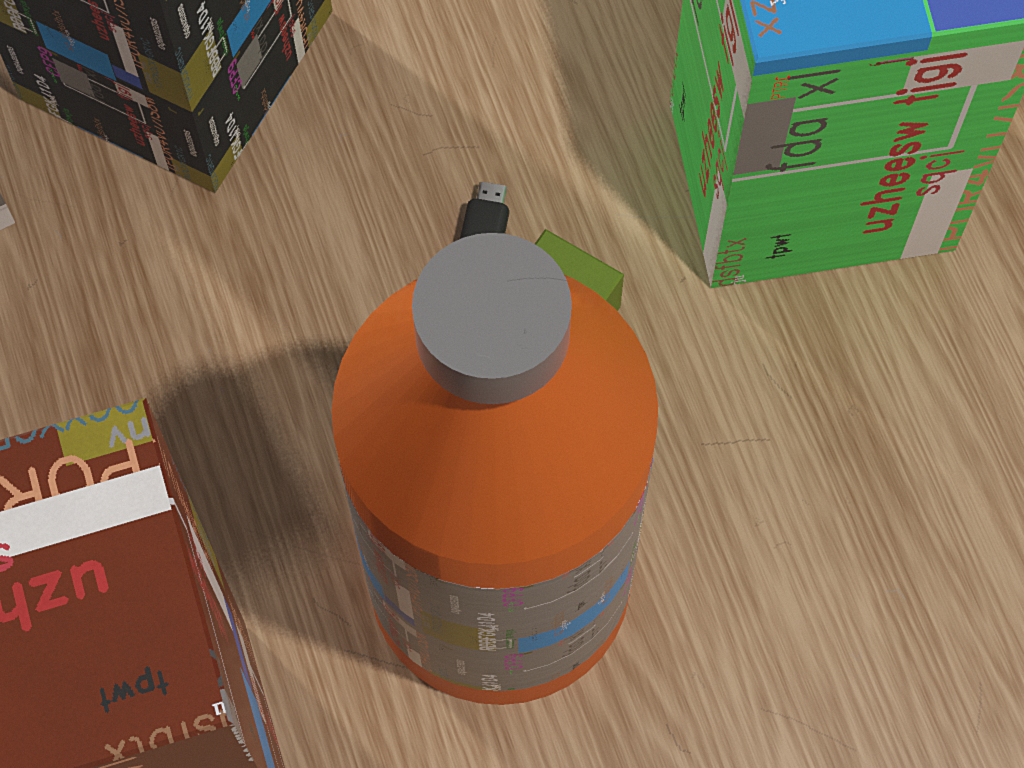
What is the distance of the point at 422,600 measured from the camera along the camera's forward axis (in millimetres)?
477

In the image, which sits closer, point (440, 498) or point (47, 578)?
point (47, 578)

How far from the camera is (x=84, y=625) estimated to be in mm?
393

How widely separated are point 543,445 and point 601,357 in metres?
0.024

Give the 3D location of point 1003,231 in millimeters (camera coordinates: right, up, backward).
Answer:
(138, 43, -601)

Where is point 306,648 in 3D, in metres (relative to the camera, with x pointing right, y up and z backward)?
(-0.054, -0.069, -0.557)

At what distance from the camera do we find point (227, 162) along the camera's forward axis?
60.4 centimetres

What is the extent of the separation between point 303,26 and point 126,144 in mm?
61

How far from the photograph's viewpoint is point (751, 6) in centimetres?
48.6

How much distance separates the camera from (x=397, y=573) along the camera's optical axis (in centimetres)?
46.9

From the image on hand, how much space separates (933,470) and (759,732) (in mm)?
87

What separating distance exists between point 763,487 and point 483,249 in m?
0.190

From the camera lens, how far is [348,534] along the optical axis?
56.8 centimetres

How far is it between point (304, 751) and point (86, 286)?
0.146 meters

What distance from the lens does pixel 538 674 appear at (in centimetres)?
52.7

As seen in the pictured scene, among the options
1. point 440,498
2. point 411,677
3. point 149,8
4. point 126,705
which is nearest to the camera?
point 126,705

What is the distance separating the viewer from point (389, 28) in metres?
0.627

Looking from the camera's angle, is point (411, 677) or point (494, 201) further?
point (494, 201)

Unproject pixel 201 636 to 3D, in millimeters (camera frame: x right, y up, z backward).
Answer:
(-57, -46, -392)

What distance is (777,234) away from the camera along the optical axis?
56.8cm

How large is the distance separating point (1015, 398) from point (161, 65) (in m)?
0.245

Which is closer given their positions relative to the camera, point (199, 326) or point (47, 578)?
point (47, 578)

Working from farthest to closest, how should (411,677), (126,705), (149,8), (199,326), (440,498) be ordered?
1. (199,326)
2. (411,677)
3. (149,8)
4. (440,498)
5. (126,705)
